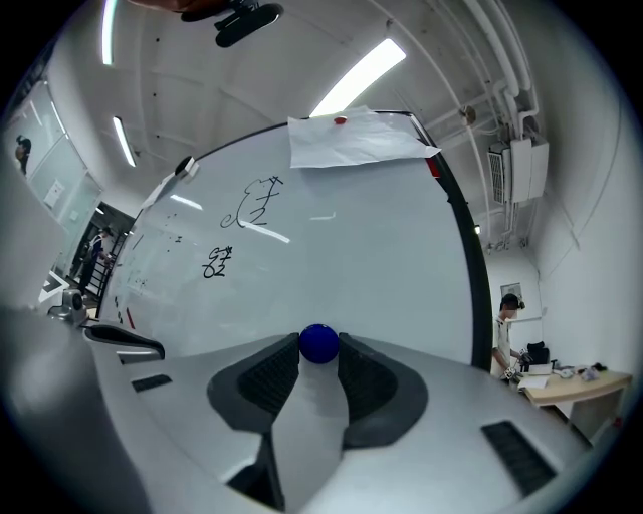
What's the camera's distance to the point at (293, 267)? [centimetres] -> Approximately 14.1 cm
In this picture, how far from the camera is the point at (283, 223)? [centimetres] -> Approximately 16.8 cm
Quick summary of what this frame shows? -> A fisheye view of a gripper holding a round blue object in front of a whiteboard, with people and a desk in the room behind.
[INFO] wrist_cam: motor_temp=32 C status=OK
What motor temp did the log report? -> 32 C
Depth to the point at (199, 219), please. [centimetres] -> Approximately 22.5 cm
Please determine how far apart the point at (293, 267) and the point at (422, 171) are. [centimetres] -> Approximately 20.2 cm
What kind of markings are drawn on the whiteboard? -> Black handwritten characters
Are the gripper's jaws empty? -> No, they're holding a round blue object.
